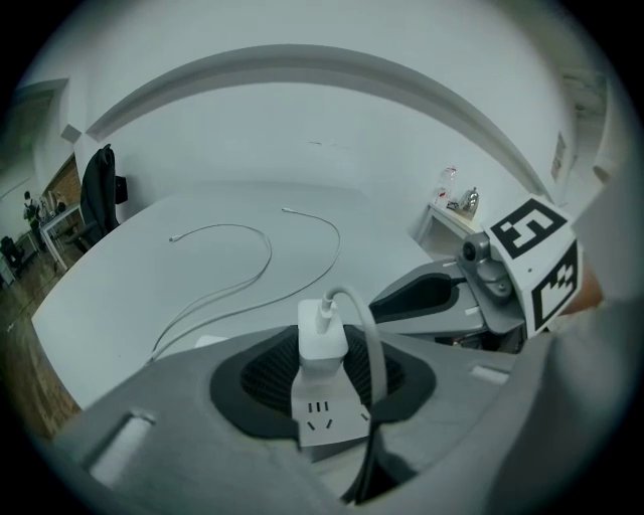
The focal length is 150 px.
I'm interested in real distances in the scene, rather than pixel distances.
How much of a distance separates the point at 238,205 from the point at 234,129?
26.57 inches

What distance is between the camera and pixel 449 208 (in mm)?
933

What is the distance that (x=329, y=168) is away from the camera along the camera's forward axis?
0.853m

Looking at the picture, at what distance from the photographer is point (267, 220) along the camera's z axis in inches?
15.57

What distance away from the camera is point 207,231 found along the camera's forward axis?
0.318m

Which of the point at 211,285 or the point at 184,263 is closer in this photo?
the point at 211,285

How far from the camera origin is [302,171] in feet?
2.827

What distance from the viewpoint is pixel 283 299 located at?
20.4 cm

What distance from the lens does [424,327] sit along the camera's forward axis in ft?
0.355

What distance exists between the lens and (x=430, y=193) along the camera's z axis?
2.996 ft

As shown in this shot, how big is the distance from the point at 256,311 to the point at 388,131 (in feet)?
3.546

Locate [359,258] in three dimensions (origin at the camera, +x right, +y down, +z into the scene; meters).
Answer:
(0.080, 0.006, 0.308)

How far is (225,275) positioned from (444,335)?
28.8 centimetres

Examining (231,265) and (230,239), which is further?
(230,239)

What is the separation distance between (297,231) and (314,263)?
123mm

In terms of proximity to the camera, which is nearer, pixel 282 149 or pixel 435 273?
pixel 435 273

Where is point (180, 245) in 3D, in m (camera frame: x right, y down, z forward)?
(-0.308, -0.021, 0.262)

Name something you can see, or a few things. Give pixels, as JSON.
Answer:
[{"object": "dark chair", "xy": [98, 185]}]
